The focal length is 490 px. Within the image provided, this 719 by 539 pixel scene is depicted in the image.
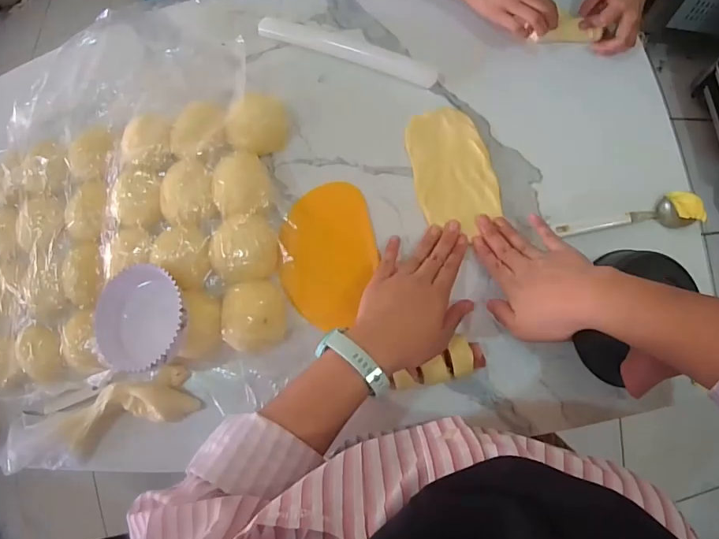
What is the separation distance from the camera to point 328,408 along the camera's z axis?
363mm

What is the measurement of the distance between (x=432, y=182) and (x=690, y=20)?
1354mm

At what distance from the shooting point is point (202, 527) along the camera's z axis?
25.6 centimetres

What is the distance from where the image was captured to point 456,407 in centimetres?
44.8

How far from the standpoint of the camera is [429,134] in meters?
0.499

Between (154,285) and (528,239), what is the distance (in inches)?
13.88

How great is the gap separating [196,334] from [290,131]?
239 mm

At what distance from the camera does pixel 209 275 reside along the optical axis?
46.0 cm

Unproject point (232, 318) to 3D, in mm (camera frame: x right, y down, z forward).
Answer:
(-120, 45, 447)

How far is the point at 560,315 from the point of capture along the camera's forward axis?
35.0cm

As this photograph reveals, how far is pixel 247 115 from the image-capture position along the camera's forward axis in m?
0.493

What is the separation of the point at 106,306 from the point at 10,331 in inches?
7.30

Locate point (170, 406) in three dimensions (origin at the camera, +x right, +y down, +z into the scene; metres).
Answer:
(-0.204, 0.141, 0.477)

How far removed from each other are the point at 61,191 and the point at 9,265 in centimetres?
11.5

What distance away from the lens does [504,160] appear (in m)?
0.486

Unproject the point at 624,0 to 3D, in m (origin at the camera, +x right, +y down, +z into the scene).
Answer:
(0.300, -0.325, 0.449)

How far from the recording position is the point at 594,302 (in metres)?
0.326

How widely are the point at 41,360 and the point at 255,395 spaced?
0.260m
